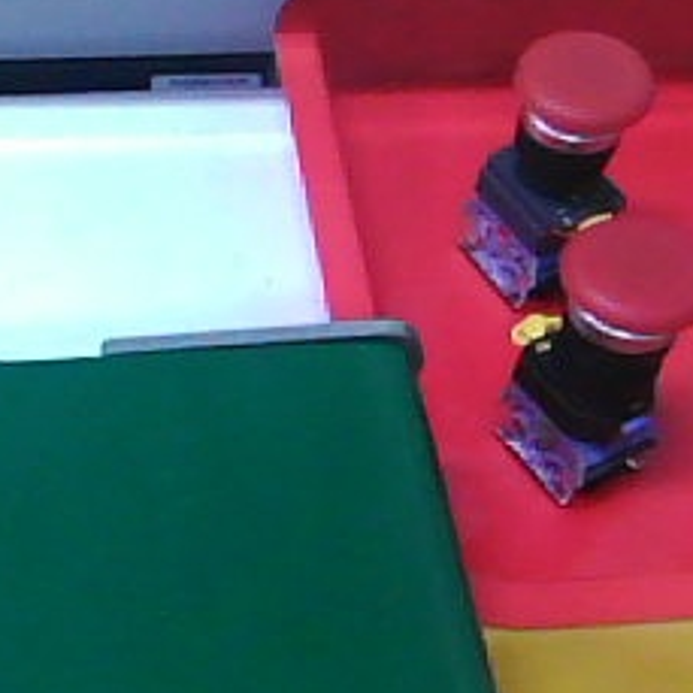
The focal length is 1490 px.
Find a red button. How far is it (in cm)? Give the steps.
Position in the image: (579, 80)
Opposite edges: (515, 86), (652, 86)
Size in the image = 652 − 515 = 137 px
True size ≈ 3.6 cm
Distance from the camera = focal length × true size / size in the image = 1490 × 3.6 / 137 = 39.2 cm
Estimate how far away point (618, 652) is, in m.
0.371
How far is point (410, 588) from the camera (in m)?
0.328
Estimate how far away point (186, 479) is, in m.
0.342
